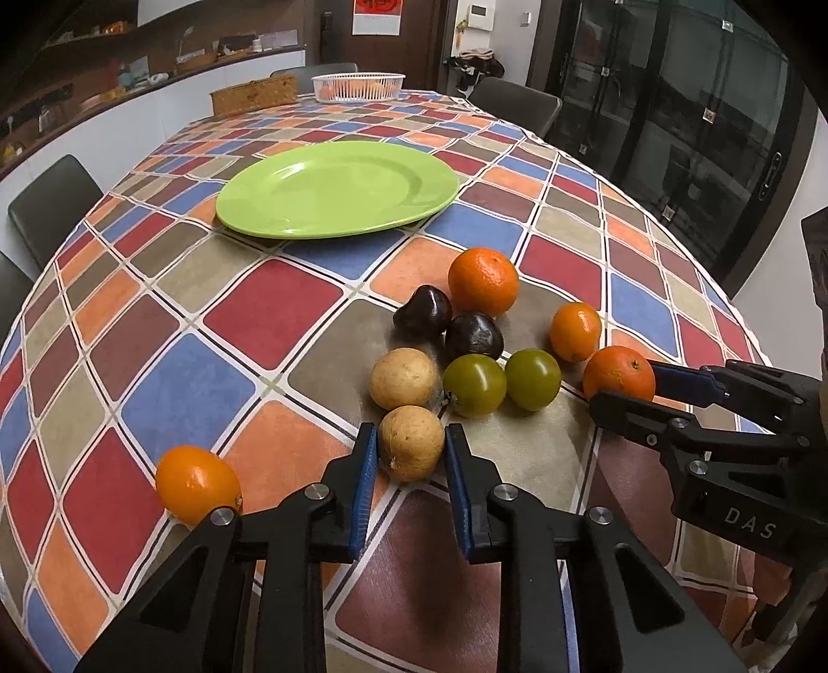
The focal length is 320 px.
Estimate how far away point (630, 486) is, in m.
0.122
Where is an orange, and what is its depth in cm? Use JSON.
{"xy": [484, 281], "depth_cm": 15.8}
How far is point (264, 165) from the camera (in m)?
0.272
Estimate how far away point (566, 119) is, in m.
1.310
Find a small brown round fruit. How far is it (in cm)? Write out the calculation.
Position in the image: (412, 435)
Endpoints: (379, 444), (443, 444)
Apparent span = 443 - 379 = 64 px
Real span: about 2.3 cm
Distance from the camera = focal length * real span / apparent span = 320 * 2.3 / 64 = 11.5 cm
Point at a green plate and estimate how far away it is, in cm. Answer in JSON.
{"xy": [326, 190], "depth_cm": 25.8}
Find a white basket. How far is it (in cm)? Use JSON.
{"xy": [349, 87], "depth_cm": 60.6}
